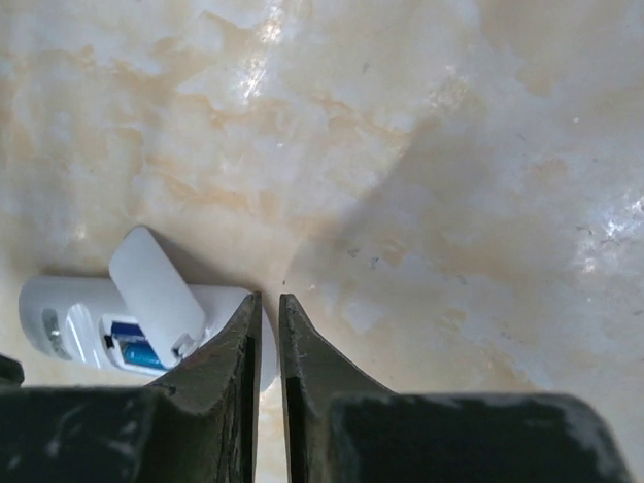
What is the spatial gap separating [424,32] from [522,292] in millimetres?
80

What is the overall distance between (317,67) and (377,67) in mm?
19

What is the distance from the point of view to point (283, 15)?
0.14 metres

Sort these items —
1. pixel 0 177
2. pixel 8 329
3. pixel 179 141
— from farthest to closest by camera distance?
1. pixel 8 329
2. pixel 0 177
3. pixel 179 141

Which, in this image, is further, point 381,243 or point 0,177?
point 0,177

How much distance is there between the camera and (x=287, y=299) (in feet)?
0.45

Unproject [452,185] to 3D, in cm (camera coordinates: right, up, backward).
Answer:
(3.8, 1.6, -13.4)

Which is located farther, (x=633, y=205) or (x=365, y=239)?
(x=365, y=239)

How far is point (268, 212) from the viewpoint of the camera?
0.16 metres

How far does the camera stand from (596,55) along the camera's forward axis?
0.11m

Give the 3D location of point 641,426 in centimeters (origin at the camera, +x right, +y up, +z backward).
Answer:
(9.3, -5.4, -13.7)

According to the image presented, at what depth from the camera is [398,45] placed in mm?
127

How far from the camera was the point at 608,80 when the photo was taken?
0.11 m

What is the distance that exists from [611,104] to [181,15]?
0.425ft

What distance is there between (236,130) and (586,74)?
10.2 cm

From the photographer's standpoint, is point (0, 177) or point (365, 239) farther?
point (0, 177)

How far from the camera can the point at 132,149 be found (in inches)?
6.82

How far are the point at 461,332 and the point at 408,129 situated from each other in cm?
6.7

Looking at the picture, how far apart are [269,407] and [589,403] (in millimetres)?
118

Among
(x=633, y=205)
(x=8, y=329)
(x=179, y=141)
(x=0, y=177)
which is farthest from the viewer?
(x=8, y=329)

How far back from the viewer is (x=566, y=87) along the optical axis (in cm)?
11.6

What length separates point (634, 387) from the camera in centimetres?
13.5

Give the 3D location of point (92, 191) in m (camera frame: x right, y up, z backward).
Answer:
(-0.102, 0.022, -0.189)
